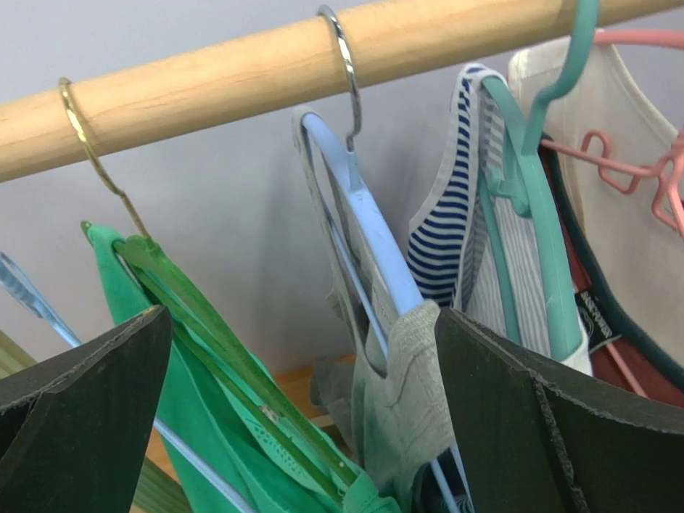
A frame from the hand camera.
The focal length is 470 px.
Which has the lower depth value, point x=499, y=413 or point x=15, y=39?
point x=499, y=413
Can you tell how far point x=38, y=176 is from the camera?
42.4 cm
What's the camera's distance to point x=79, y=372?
8.7 cm
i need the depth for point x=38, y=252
48.3 cm
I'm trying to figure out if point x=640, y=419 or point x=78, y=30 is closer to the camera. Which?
point x=640, y=419
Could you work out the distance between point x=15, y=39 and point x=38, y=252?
22.9 cm
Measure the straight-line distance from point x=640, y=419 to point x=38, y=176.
49.5 cm
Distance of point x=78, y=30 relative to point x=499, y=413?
40.1 cm
